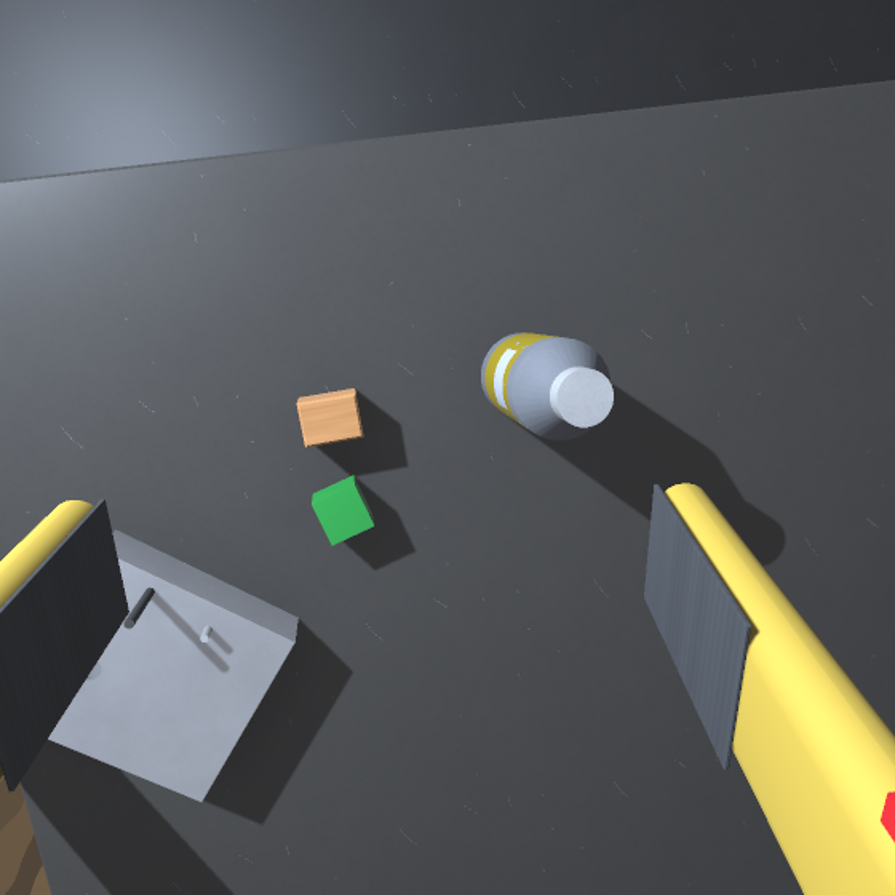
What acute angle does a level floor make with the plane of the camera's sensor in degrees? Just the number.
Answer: 13
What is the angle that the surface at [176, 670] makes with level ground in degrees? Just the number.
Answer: 0
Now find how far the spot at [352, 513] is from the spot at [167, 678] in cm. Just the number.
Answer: 15.4
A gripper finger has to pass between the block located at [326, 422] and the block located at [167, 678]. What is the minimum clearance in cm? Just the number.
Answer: 11.2
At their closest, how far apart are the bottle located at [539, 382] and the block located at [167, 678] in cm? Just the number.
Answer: 19.7
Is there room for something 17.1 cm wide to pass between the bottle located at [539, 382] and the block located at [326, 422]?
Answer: No.
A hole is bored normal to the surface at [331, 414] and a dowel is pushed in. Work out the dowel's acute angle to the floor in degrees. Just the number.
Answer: 90
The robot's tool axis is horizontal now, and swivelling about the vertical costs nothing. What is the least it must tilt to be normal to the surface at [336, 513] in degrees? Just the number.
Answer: 90
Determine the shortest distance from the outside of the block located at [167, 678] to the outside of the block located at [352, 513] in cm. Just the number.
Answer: 6.4
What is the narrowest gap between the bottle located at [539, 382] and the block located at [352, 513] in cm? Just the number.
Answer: 10.3
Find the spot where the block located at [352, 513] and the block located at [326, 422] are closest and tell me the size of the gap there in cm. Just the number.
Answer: 2.9
